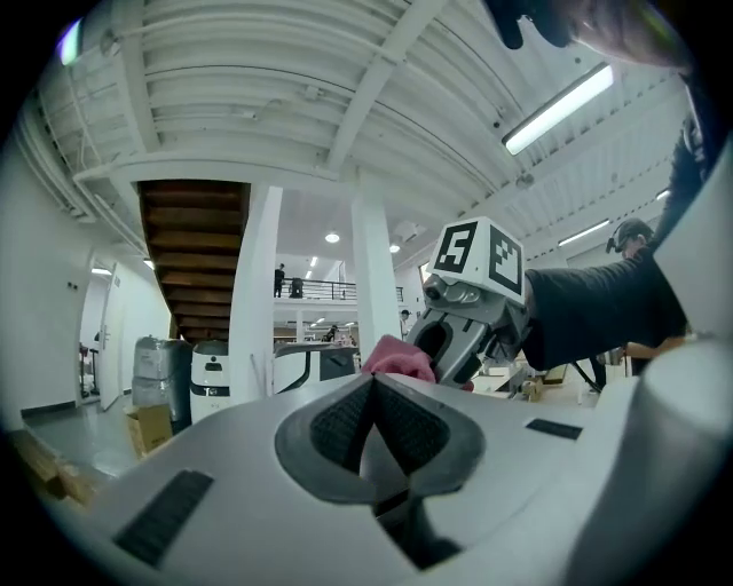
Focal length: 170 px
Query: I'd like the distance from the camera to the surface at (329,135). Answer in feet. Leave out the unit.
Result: 4.0
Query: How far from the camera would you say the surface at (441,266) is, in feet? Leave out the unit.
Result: 0.6
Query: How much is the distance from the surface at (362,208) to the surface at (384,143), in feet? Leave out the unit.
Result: 2.3
